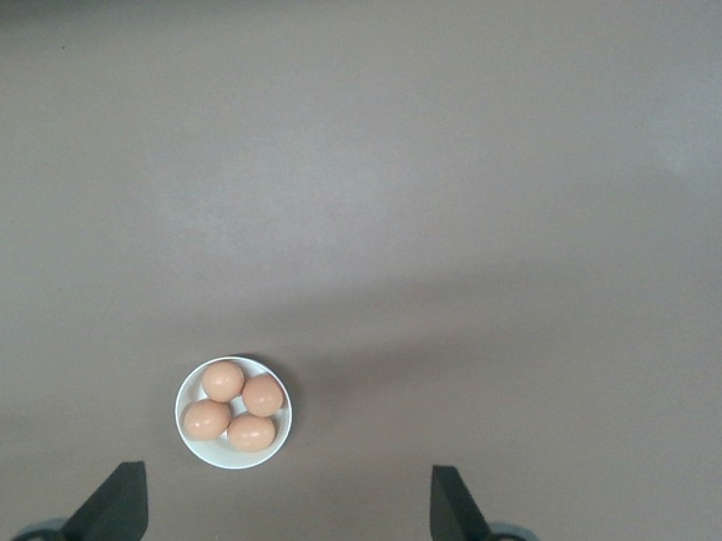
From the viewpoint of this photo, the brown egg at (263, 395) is 483 millimeters away.
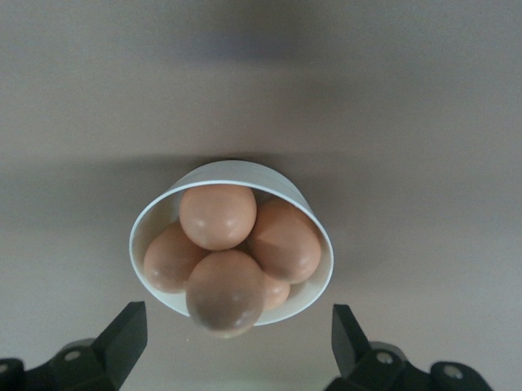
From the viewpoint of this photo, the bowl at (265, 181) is 165 millimeters away.
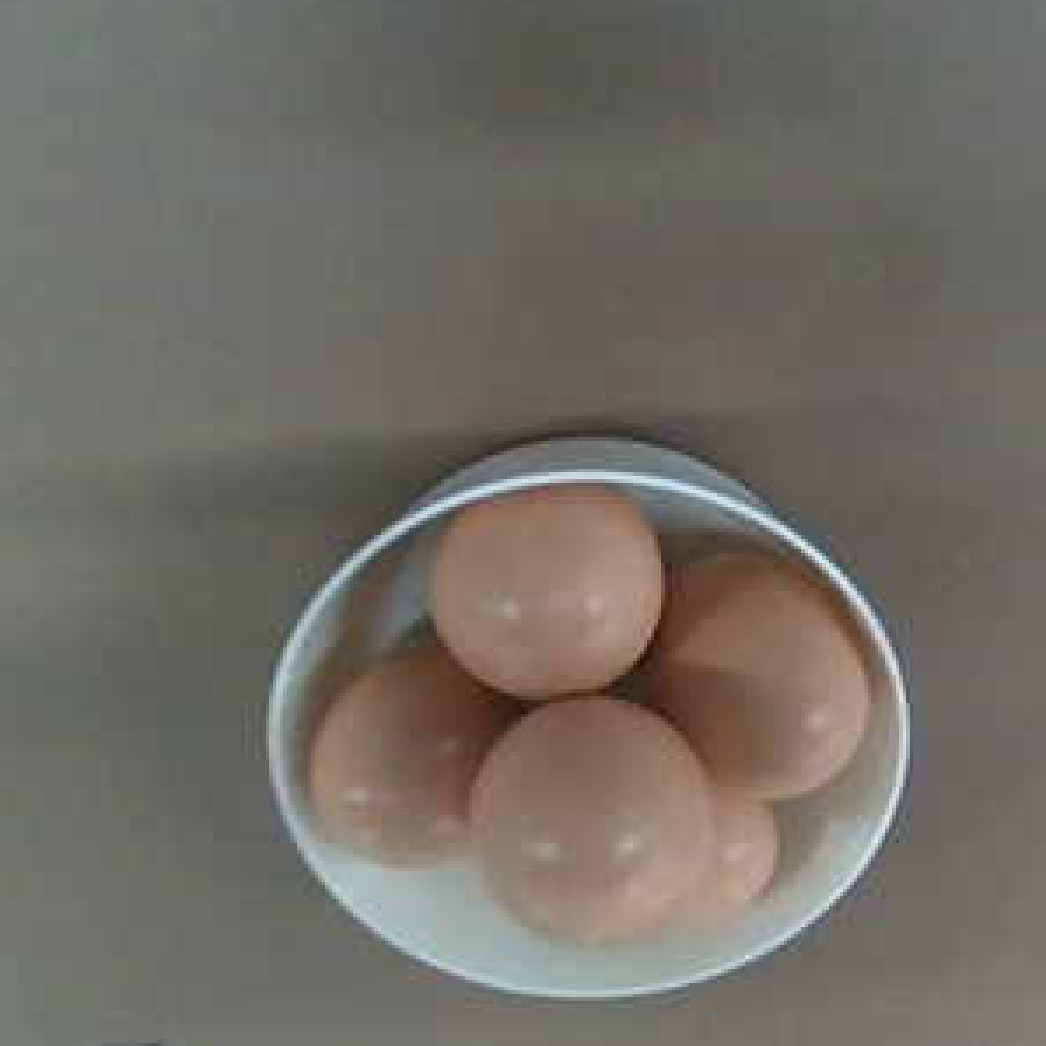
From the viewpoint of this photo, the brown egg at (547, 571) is 227 millimeters away.
